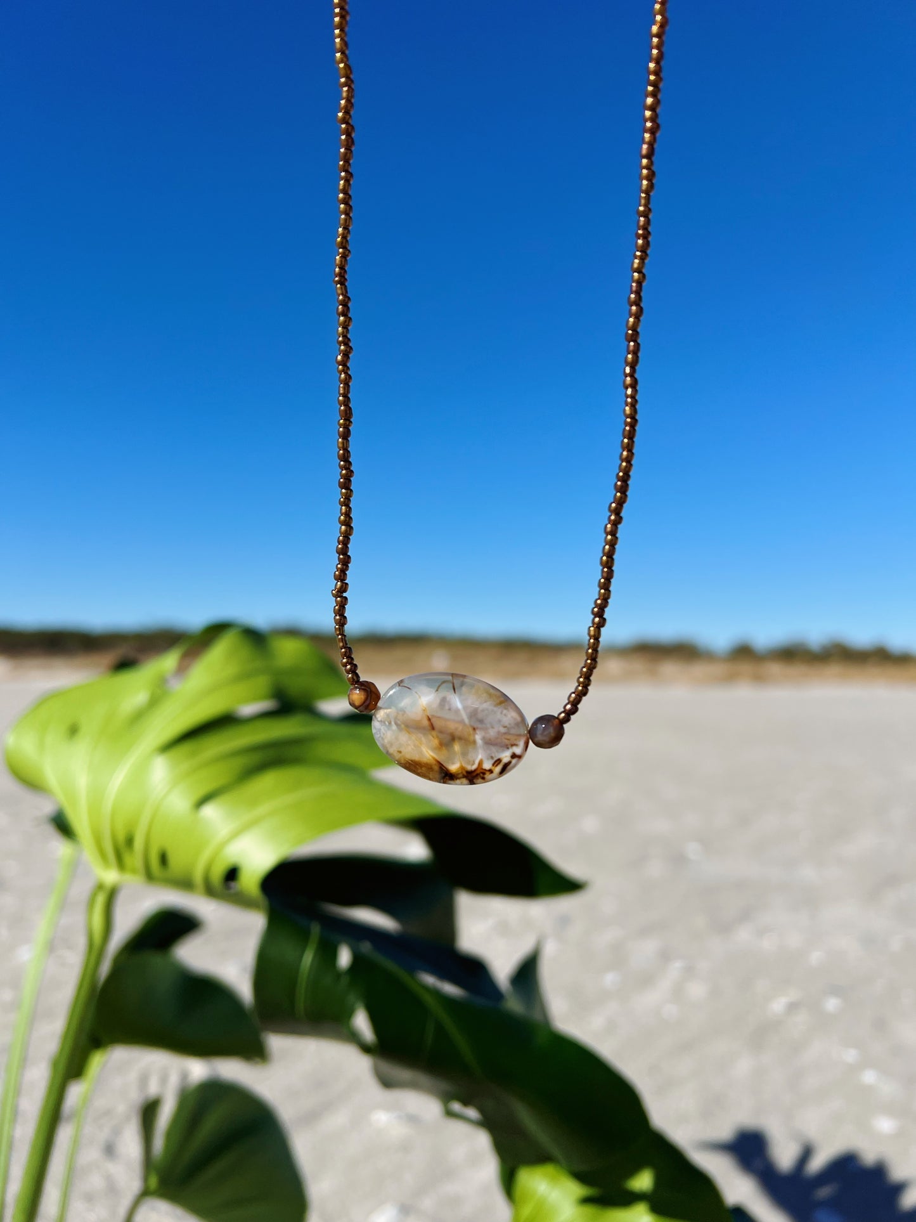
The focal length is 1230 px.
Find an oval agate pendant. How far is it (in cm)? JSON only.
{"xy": [449, 728], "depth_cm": 23.4}
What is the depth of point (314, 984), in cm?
23.3
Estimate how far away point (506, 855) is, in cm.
27.9
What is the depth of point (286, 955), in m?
0.233
